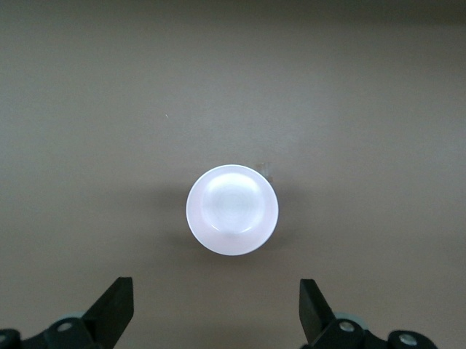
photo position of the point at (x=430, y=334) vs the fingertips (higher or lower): lower
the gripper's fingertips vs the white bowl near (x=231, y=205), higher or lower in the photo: lower
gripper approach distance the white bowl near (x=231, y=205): 24.9 cm
